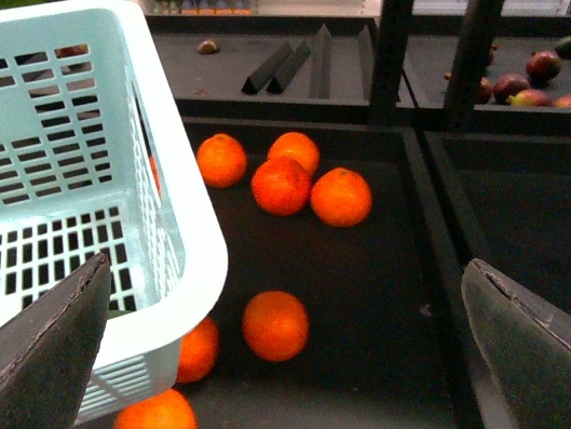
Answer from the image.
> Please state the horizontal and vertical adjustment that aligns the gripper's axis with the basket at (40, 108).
7.6 inches to the left; 2.7 inches down
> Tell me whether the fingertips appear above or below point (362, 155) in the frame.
Below
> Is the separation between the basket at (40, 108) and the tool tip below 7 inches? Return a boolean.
False
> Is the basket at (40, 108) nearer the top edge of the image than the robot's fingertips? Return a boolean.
True
